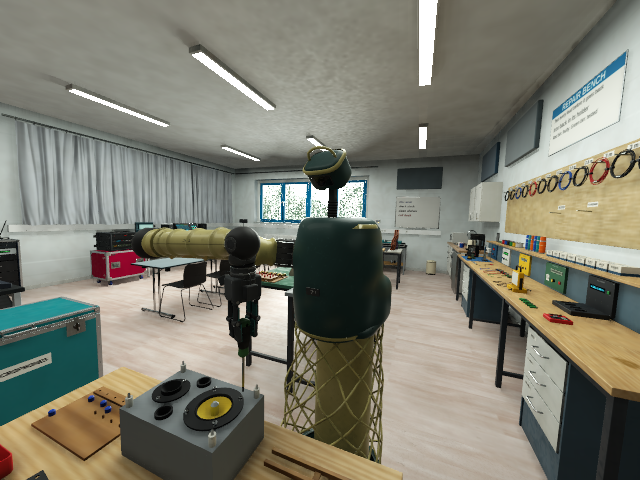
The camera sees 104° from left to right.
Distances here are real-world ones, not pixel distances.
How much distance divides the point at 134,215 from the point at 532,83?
26.157ft

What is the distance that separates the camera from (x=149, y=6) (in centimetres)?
217.1

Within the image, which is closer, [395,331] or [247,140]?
[395,331]

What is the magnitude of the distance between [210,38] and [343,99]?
6.275 feet

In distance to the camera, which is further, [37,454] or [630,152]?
[630,152]

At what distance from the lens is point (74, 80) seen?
342.5cm

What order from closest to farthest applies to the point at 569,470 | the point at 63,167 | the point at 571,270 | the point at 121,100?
the point at 569,470 < the point at 571,270 < the point at 121,100 < the point at 63,167

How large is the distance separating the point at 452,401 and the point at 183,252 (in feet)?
7.68

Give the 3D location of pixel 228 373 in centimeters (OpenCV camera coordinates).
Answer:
(-84.6, 123.4, 230.3)

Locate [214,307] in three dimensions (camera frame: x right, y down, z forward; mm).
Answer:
(-1674, 1071, 3952)

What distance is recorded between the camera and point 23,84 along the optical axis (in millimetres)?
3570

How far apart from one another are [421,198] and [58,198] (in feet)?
27.20

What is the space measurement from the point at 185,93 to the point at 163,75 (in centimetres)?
46.7

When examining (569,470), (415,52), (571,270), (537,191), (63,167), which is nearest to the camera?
(569,470)

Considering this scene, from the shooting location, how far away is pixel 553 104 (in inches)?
113.78

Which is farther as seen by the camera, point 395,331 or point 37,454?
point 395,331

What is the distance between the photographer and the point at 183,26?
2.39 metres

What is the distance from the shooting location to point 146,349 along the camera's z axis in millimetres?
2674

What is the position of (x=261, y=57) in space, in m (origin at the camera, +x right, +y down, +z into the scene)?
(-0.663, -2.068, 2.823)

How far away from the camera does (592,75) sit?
2.23 metres

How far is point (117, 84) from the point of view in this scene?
3500 millimetres

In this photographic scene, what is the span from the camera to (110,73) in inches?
127.13

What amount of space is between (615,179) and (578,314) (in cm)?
112.2
